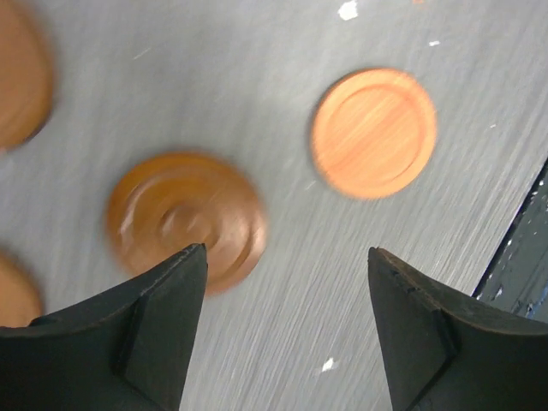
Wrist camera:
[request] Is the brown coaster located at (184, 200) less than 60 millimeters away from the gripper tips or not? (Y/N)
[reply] N.
